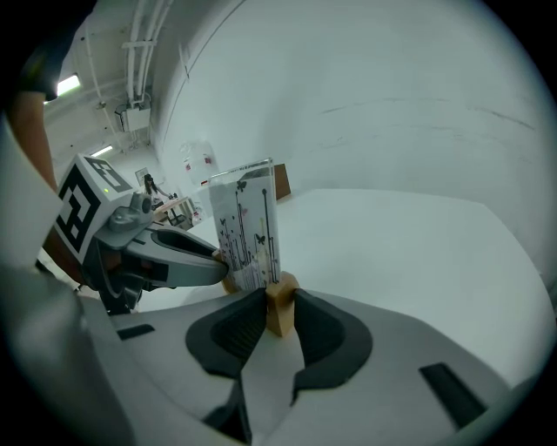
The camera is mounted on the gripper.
**Question:** The panel @ column 249, row 226 — depth in cm?
**Answer:** ~10.5 centimeters

**Question:** Point column 320, row 233 — depth in cm?
**Answer:** ~25.1 centimeters

**Question:** Point column 257, row 212 — depth in cm?
**Answer:** ~9.9 centimeters

**Question:** Point column 281, row 314 — depth in cm?
**Answer:** ~10.9 centimeters

**Question:** Point column 247, row 240 — depth in cm?
**Answer:** ~11.0 centimeters

**Question:** Point column 257, row 244 — depth in cm?
**Answer:** ~10.6 centimeters

**Question:** The panel @ column 249, row 226 is how far from point column 388, row 223 in cm?
**Answer:** ~26.5 centimeters

